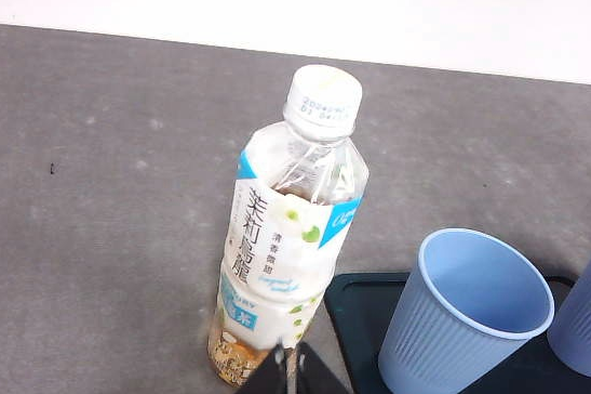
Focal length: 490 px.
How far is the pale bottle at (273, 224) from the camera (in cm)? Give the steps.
Physical size ~ 6.0 cm
Edge pixels: (231, 217), (345, 237)
Size in pixels = sqrt((345 - 231)**2 + (237 - 217)**2) = 116 px
Distance = focal length * physical size / size in pixels = 490 * 6.0 / 116 = 25.3 cm
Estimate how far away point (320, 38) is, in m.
0.69
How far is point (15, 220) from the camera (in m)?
0.39
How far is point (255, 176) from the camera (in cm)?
22.7
